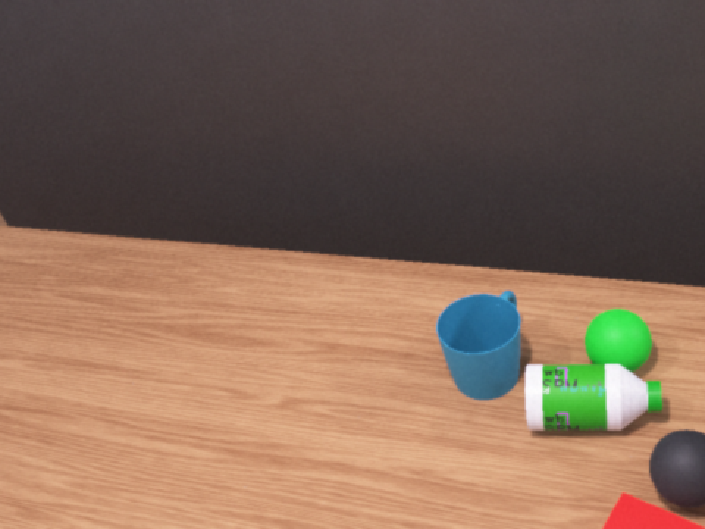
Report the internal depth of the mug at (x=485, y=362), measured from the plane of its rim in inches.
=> 3.0
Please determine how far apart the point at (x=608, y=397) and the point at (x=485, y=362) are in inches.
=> 4.8
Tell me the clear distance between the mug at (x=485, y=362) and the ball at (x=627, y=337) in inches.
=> 2.5
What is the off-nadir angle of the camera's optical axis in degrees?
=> 51
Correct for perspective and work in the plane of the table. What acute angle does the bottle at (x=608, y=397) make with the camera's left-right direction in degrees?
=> 11
